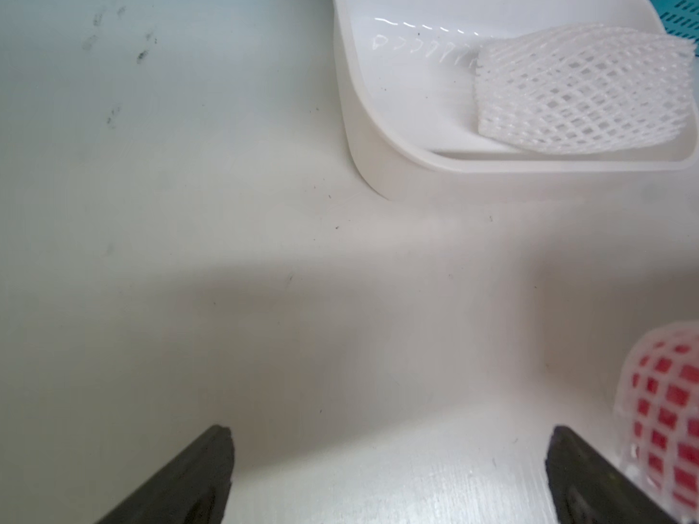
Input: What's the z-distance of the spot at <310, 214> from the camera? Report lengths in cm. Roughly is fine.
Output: That's 19 centimeters.
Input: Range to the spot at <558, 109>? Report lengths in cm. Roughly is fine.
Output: About 19 centimeters from the camera.
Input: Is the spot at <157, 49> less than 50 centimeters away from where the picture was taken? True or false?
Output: true
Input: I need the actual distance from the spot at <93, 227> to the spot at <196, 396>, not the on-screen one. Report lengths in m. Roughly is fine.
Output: roughly 0.09 meters
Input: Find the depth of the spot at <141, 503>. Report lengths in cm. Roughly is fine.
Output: Its depth is about 7 centimeters.
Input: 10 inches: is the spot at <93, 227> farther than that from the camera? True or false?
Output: false
